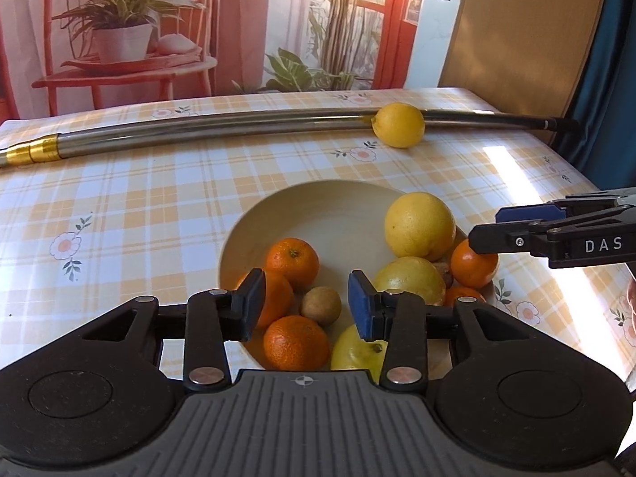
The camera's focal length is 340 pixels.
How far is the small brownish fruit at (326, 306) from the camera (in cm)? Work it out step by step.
Actual size ≈ 2.5 cm
Opposite edges: (304, 295), (340, 314)
Size in the image = √((340 − 304)² + (314 − 295)²) = 41 px
Distance from the camera = focal length × actual size / size in the image = 340 × 2.5 / 41 = 20.7 cm
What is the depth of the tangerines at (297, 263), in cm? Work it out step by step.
Actual size ≈ 3.6 cm
Opposite edges: (271, 246), (316, 276)
Size in the image = √((316 − 271)² + (276 − 246)²) = 54 px
Distance from the camera = focal length × actual size / size in the image = 340 × 3.6 / 54 = 22.7 cm
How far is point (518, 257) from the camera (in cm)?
27.7
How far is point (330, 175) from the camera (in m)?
0.341
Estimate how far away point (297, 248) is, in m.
0.218
